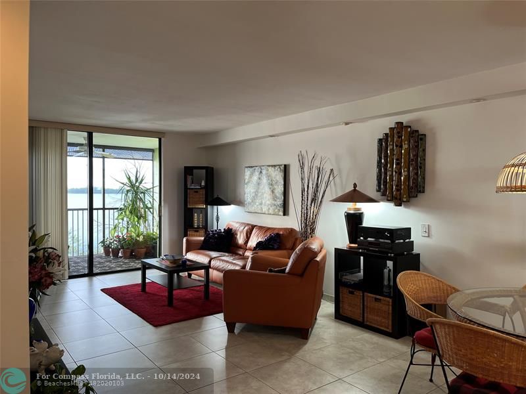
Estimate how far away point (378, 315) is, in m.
4.04
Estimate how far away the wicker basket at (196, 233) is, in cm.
720.3
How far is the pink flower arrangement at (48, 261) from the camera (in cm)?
195.1
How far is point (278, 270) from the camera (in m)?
4.05
